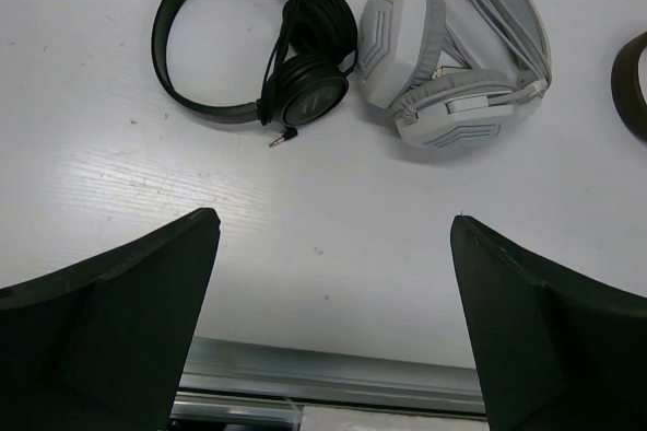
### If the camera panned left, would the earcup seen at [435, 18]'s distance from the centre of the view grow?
yes

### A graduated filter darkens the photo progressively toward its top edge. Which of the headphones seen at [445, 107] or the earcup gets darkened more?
the earcup

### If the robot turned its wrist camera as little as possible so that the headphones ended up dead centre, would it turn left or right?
right

